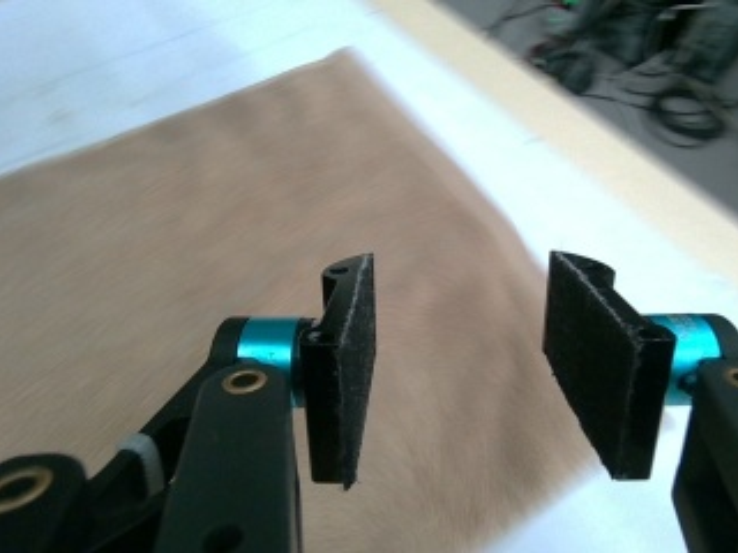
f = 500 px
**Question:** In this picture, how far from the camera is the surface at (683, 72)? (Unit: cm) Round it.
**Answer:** 133

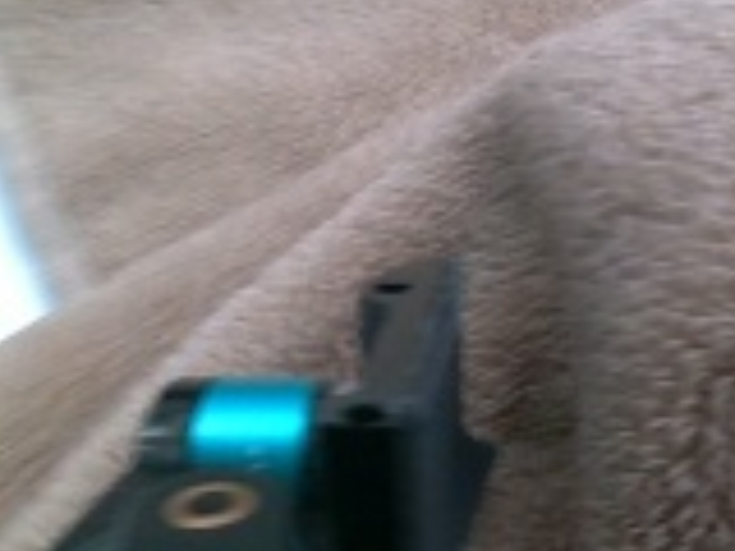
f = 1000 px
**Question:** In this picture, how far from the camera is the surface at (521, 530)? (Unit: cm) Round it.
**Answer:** 10

